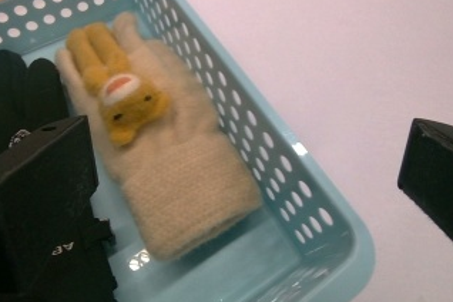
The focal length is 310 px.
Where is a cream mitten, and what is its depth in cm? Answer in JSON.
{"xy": [178, 170], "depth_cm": 17.6}
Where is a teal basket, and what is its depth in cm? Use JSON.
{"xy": [291, 258], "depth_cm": 19.2}
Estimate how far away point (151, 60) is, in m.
0.213
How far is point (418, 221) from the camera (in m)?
0.207
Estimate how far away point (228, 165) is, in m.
0.183
